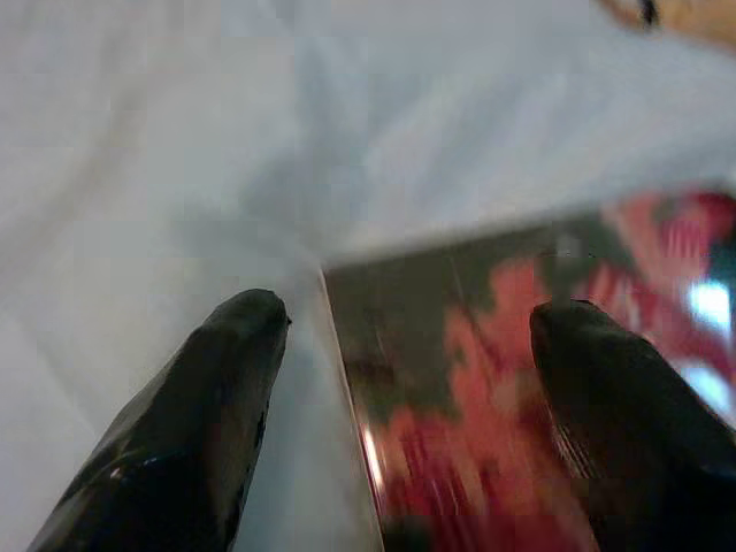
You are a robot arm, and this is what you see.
| estimated depth of pixel [512, 227] | 16.9 cm. |
| camera range to pixel [414, 520] | 11.3 cm. |
| point-to-point distance pixel [660, 392]–pixel [512, 227] | 11.2 cm. |
| pixel [6, 346] ↔ pixel [414, 520] distance | 13.3 cm. |
